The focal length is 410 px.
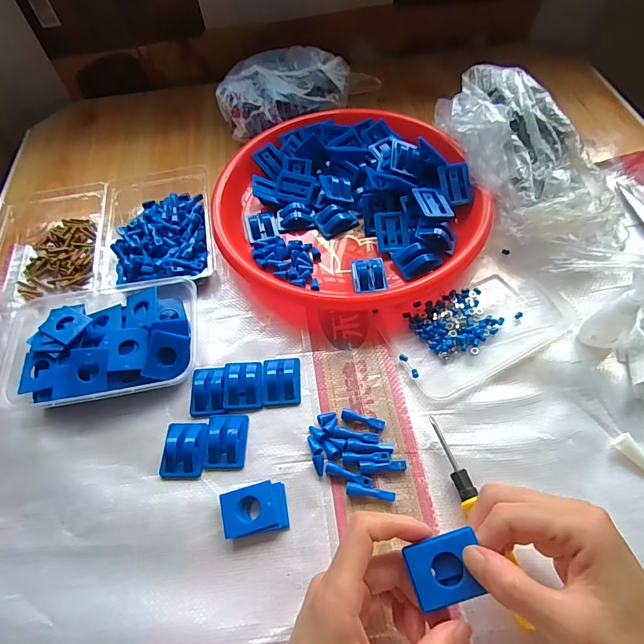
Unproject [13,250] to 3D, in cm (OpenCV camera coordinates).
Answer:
(-35.5, -8.3, 47.7)

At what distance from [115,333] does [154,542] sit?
0.180 metres

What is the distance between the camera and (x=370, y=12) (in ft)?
2.116

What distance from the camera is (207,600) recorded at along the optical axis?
0.952ft

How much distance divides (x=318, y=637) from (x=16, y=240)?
51.7cm

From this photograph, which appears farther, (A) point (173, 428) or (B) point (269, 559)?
(A) point (173, 428)

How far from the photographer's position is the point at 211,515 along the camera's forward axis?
32.1 centimetres

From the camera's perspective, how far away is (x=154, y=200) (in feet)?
1.711

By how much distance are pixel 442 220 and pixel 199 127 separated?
1.275 ft

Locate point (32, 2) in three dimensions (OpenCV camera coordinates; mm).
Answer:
(-398, -438, 570)

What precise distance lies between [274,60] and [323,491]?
552 mm

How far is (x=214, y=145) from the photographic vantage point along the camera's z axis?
1.892ft

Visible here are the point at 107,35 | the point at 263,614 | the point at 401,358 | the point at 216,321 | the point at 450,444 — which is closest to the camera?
the point at 263,614

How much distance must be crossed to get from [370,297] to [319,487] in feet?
0.612

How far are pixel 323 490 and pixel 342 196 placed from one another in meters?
0.312

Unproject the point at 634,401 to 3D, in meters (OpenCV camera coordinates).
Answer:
(0.262, 0.067, 0.348)

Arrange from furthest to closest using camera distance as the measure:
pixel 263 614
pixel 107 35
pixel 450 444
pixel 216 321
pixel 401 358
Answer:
pixel 107 35 → pixel 216 321 → pixel 401 358 → pixel 450 444 → pixel 263 614

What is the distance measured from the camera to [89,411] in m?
0.374

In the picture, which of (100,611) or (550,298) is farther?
(550,298)

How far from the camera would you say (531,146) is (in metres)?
0.458

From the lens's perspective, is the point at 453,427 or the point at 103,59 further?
the point at 103,59

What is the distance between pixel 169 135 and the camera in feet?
1.969

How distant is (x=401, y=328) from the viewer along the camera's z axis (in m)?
0.398
